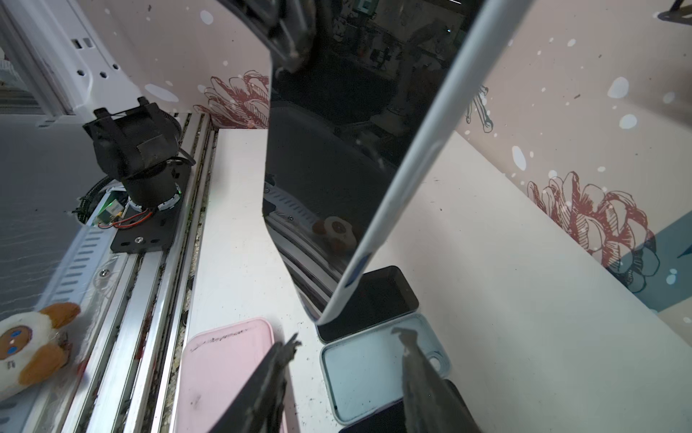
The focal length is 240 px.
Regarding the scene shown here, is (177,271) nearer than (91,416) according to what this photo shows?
No

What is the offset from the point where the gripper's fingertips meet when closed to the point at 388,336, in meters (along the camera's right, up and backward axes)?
(0.057, -0.098, -0.217)

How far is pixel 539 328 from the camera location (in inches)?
14.03

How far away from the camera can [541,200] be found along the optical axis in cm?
57.8

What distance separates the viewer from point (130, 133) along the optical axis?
0.965 ft

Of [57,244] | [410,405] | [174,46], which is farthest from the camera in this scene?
[174,46]

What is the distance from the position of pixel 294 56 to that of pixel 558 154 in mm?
683

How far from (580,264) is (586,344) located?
170 millimetres

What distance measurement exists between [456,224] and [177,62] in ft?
2.266

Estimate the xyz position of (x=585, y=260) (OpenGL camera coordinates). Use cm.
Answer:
(46.3, -8.6, -46.8)

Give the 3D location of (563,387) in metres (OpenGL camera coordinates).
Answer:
(0.275, -0.206, -0.305)

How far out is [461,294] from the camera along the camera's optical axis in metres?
0.375

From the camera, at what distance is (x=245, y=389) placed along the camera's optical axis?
0.069 meters

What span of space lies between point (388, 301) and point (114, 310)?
0.339 m

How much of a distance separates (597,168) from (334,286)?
64.4 centimetres

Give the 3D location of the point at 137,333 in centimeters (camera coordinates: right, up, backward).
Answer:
(-23.8, -12.9, -27.9)

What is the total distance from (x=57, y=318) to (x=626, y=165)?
0.852 metres

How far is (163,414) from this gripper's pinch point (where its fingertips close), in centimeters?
26.6

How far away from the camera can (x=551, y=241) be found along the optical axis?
49.0 centimetres

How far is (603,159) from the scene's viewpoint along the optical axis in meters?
0.471

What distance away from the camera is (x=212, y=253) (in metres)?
0.361

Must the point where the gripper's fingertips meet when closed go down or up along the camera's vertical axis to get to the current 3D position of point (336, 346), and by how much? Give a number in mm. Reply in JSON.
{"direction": "down", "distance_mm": 101}

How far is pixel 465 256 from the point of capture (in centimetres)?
42.9

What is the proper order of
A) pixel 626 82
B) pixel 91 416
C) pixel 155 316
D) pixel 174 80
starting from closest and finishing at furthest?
pixel 91 416, pixel 155 316, pixel 626 82, pixel 174 80

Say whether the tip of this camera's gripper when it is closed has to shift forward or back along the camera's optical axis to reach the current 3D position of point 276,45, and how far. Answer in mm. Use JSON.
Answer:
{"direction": "back", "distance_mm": 18}

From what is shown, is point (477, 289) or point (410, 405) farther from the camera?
point (477, 289)

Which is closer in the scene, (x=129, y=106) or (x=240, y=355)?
(x=240, y=355)
